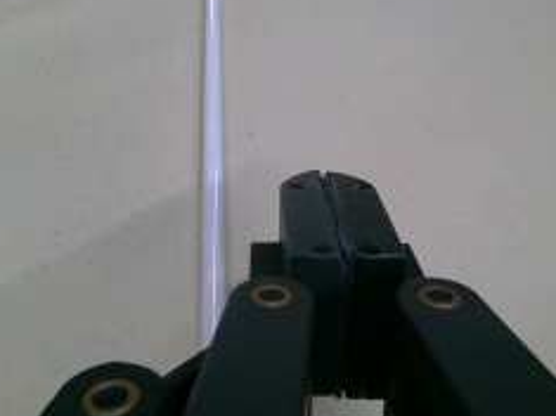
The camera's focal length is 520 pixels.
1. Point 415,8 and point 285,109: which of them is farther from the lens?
point 415,8
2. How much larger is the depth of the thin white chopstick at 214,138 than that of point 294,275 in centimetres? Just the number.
5.3
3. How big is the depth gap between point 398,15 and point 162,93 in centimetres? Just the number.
3.9
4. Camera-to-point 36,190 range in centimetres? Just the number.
11.4
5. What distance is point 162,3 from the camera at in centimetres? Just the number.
14.4
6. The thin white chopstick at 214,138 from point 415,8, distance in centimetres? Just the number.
9.2
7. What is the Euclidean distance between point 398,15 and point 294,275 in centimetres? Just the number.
12.5
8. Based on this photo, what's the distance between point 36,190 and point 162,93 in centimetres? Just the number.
4.0
